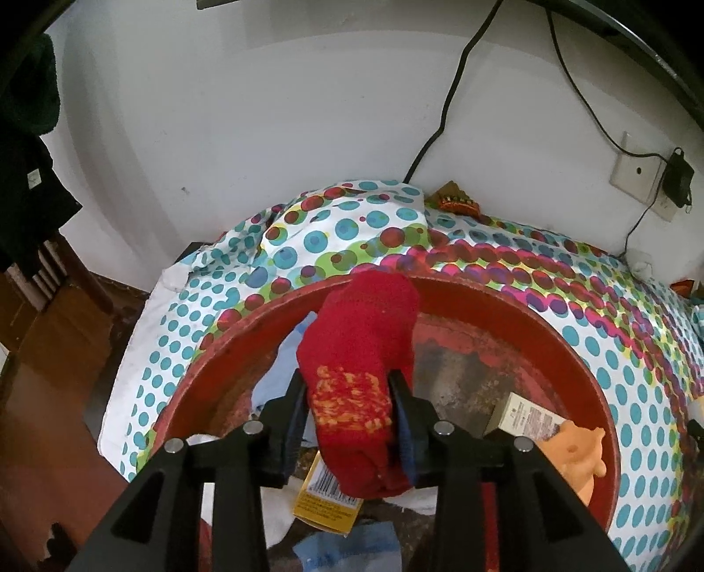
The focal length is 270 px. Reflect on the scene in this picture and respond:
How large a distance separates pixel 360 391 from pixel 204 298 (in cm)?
44.5

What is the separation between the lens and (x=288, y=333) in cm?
20.7

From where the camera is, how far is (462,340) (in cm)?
21.1

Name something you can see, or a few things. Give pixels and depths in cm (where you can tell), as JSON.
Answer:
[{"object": "red tub", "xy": [247, 321], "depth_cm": 18.5}, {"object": "red sock", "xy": [361, 352]}]

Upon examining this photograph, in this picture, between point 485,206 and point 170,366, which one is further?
point 170,366

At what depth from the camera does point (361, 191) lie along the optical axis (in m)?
0.31

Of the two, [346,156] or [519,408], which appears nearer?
[519,408]

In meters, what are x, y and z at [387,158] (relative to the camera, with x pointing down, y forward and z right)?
(-0.193, 0.320, 0.053)

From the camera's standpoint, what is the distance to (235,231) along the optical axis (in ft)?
1.41

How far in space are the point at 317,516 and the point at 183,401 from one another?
11.3cm

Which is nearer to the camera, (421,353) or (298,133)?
(421,353)

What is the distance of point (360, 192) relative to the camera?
1.026 feet

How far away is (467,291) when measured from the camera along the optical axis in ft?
0.66

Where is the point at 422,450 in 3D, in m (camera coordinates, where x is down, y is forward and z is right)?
(0.043, 0.068, 0.022)

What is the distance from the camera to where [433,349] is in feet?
0.68

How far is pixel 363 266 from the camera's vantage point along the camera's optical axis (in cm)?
26.5

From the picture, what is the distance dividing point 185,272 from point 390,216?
1.361 feet

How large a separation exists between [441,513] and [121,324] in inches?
42.23
